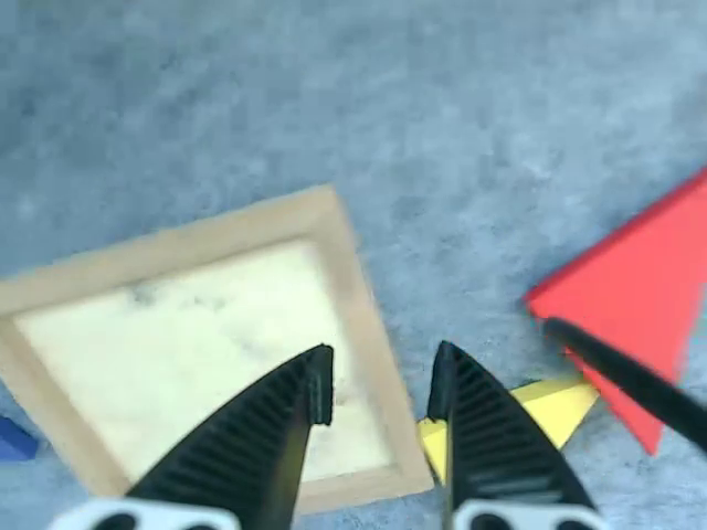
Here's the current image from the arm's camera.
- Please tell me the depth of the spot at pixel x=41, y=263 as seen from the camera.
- 0.155 m
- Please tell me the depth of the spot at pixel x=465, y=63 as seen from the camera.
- 0.128 m
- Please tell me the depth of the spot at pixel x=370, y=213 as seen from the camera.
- 0.147 m
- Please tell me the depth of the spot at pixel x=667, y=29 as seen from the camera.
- 0.124 m
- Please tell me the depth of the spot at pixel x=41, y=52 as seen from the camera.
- 0.127 m
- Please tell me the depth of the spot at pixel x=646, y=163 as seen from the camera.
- 0.140 m
